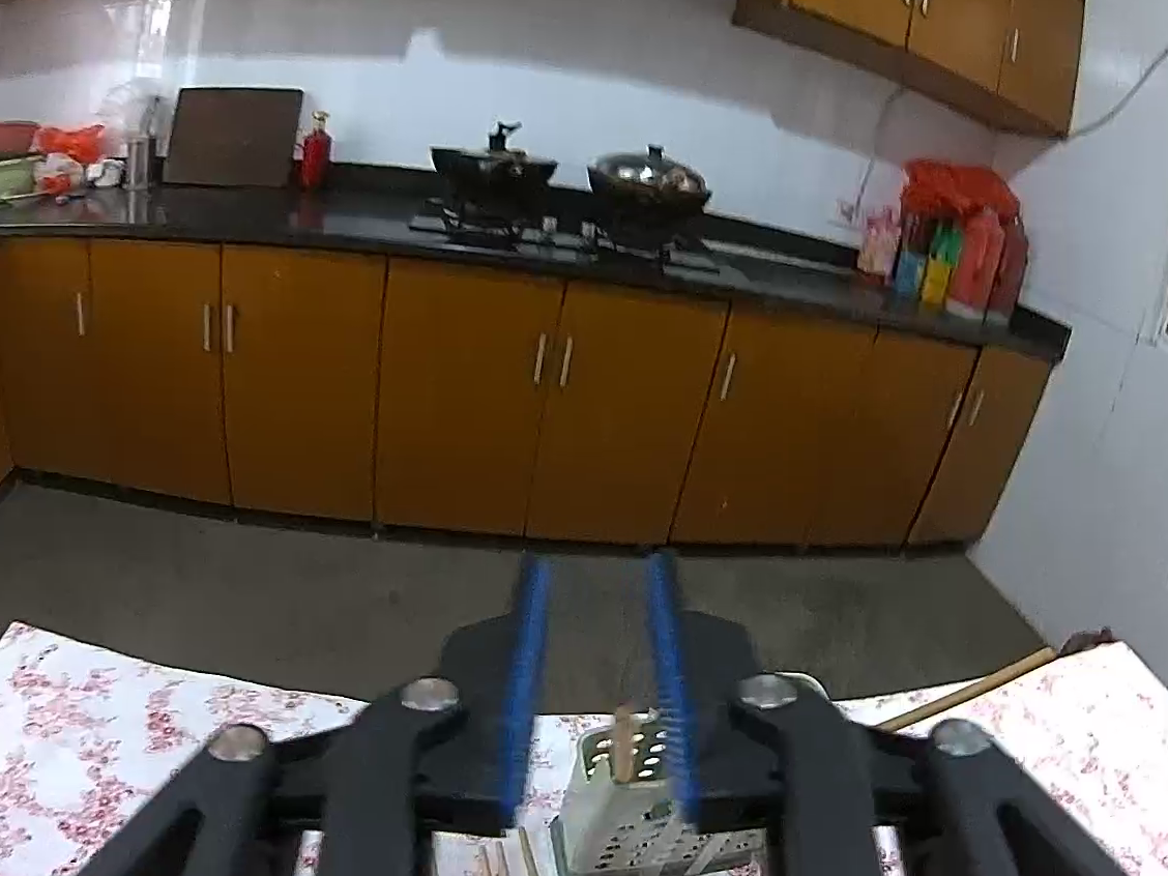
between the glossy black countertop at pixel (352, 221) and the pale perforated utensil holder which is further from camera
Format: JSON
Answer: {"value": "glossy black countertop"}
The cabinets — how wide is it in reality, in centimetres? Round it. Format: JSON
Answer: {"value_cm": 37}
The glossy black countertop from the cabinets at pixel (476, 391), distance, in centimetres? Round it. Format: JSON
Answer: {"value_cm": 49}
